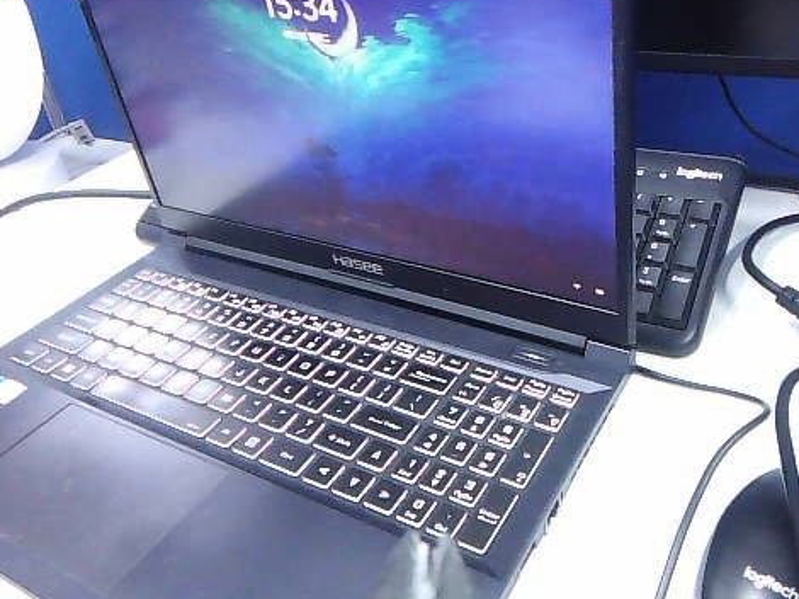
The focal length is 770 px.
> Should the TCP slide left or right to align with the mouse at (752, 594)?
Confirmed: right.
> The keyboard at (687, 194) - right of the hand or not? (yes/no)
Yes
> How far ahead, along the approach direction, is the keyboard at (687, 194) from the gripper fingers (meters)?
About 0.383 meters along the axis.
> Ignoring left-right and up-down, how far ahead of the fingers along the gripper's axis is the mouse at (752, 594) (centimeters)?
Looks like 11.3 centimeters.
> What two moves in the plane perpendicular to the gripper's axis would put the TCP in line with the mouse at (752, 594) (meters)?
It's 0.098 meters right and 0.172 meters down.
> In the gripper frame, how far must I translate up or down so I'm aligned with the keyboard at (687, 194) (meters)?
You'd move 0.152 meters down.
